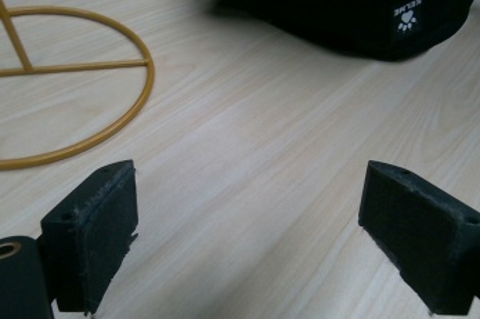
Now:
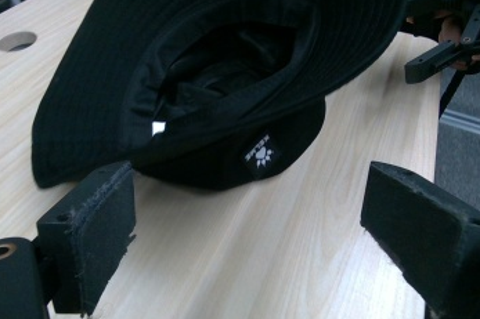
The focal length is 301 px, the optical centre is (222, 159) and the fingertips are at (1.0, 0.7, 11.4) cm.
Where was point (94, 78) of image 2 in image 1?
out of view
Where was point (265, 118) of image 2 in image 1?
out of view
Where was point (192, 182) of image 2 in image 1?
[318, 37]
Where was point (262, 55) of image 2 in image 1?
out of view
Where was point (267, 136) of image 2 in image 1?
out of view
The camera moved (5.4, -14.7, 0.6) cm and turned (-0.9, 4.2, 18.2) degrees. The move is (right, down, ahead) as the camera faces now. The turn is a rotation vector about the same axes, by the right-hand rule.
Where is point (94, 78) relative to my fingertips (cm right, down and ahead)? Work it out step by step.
Same point in image 1: out of view, so can't triangulate
Depth by eye ~ 26.9 cm
Right of the camera = (x - centre x) * depth / focal length = (94 - 222) * 26.9 / 301 = -11.4 cm
Down from the camera = (y - centre y) * depth / focal length = (78 - 159) * 26.9 / 301 = -7.2 cm
From the fingertips = (right, down, depth) - fingertips = (-11.4, -7.2, 26.9) - (1.0, 0.7, 11.4) = (-12.4, -7.9, 15.5) cm
Between the fingers? no
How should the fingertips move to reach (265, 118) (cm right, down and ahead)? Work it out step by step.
Same point in image 1: out of view, so can't triangulate
Depth by eye ~ 14.1 cm
Right of the camera = (x - centre x) * depth / focal length = (265 - 222) * 14.1 / 301 = 2.0 cm
Down from the camera = (y - centre y) * depth / focal length = (118 - 159) * 14.1 / 301 = -1.9 cm
From the fingertips = (right, down, depth) - fingertips = (2.0, -1.9, 14.1) - (1.0, 0.7, 11.4) = (1.0, -2.6, 2.7) cm
Between the fingers? no
